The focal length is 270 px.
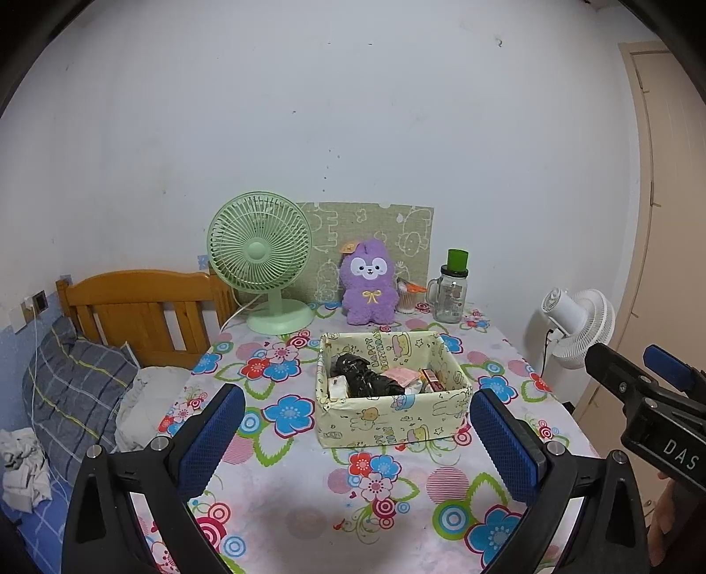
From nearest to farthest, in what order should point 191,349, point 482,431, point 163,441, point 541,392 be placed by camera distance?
point 163,441 → point 482,431 → point 541,392 → point 191,349

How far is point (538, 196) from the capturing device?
68.5 cm

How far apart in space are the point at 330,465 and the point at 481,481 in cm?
20.3

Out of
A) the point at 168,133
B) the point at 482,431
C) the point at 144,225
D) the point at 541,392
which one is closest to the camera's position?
the point at 482,431

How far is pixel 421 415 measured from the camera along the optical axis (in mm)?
318

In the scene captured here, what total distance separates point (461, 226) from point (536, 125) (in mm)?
467

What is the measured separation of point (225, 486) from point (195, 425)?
0.939 feet

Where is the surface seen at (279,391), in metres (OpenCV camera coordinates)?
(-0.132, 0.143, 0.442)

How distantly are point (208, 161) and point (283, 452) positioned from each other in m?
0.733

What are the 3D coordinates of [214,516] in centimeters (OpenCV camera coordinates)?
(-16.8, 24.7, 21.8)

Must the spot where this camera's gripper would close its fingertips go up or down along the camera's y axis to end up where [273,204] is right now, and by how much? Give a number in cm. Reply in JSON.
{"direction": "up", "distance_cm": 23.0}

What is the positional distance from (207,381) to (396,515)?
1.296 feet

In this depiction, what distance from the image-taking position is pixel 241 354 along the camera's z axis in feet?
1.761

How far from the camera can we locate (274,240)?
491 mm

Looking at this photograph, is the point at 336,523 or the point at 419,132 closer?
the point at 336,523

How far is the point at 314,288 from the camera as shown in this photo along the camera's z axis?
0.779m

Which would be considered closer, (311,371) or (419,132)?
(311,371)

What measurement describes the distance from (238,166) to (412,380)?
2.214ft

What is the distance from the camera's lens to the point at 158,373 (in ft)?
1.896

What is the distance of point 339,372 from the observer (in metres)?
0.408

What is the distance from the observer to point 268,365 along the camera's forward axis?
51.0 cm

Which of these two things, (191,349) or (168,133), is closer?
(168,133)

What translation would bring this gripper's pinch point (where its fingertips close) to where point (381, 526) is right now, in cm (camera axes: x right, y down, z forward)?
(2.9, 21.0, 10.3)

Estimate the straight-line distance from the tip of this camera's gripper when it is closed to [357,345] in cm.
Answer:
30.8

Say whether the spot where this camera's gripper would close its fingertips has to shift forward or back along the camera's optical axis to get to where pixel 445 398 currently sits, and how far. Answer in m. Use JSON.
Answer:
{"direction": "forward", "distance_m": 0.177}

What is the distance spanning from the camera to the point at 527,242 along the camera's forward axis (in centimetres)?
75.1

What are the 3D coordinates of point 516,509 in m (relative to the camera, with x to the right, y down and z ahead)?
(0.202, 0.252, 0.226)
